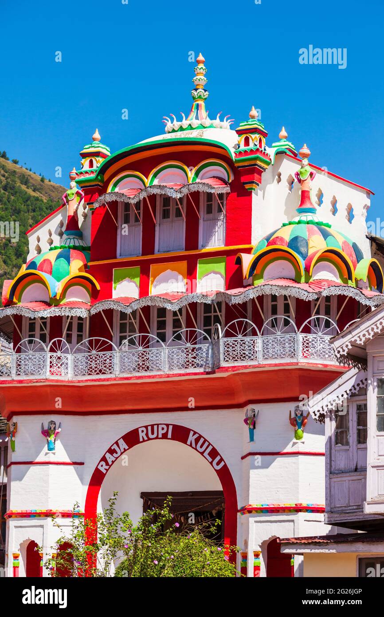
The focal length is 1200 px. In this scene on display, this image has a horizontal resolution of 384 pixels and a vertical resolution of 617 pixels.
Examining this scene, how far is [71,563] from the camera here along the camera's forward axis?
30.8 meters

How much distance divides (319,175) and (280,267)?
4541 millimetres

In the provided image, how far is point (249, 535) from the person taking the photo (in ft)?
115

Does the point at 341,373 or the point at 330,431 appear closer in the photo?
the point at 330,431

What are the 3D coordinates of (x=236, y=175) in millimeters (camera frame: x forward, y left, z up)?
(38781, -1441, 4294)

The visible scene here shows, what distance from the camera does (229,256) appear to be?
38.3 m

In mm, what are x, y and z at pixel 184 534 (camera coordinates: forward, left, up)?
(37156, 227, -6998)

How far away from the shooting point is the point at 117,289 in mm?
39844

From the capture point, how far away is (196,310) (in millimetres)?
38531

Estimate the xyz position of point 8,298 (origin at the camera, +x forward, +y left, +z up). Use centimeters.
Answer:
(4084, 626, 32)

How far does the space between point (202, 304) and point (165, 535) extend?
7393 millimetres

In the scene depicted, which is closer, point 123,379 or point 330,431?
point 330,431

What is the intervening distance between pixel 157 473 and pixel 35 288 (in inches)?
290

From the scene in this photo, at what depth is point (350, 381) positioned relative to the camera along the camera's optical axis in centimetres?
2920

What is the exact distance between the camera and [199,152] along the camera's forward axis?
39.3m

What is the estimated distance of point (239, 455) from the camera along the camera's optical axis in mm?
36656

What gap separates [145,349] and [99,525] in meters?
5.68

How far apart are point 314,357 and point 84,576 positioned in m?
9.58

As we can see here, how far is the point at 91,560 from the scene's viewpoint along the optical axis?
31.4 meters

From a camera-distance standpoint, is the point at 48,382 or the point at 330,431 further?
the point at 48,382

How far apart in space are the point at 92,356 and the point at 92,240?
179 inches
